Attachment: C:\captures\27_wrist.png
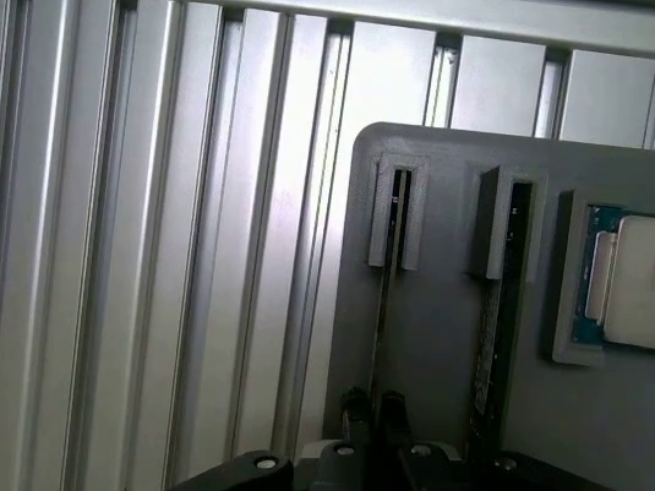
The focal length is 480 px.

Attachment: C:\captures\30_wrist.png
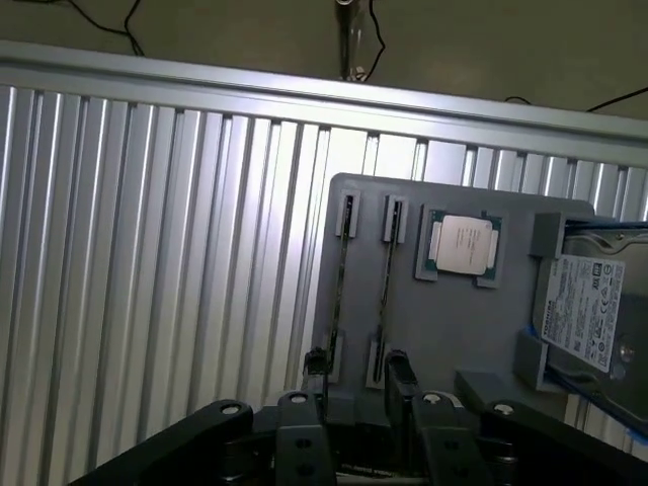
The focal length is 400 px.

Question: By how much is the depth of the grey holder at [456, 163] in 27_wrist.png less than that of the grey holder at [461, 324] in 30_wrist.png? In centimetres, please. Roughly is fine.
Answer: 14cm

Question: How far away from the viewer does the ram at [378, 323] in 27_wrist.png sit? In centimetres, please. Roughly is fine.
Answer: around 17cm

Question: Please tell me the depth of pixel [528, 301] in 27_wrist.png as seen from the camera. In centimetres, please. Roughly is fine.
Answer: around 17cm

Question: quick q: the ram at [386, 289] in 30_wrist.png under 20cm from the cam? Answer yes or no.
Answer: no

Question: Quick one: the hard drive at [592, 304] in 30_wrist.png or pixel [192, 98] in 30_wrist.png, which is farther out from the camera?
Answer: pixel [192, 98] in 30_wrist.png

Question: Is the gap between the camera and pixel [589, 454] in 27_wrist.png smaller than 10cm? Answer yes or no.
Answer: no

